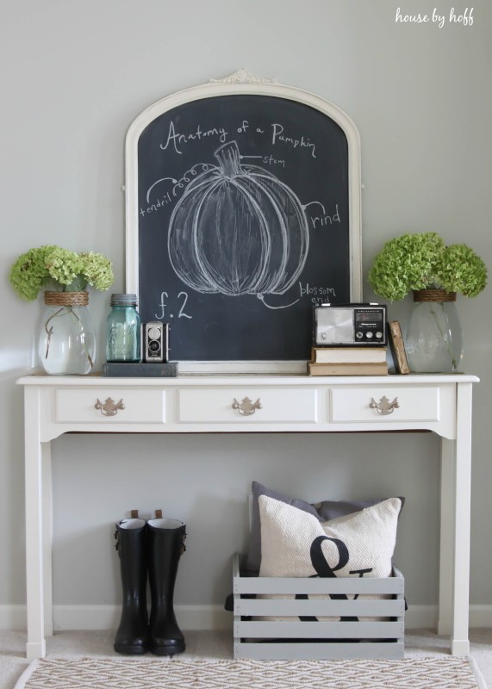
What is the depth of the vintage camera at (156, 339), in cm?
234.2
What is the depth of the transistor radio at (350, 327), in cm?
234.6
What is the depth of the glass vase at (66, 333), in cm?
244.9
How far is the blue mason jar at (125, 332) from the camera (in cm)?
242.8
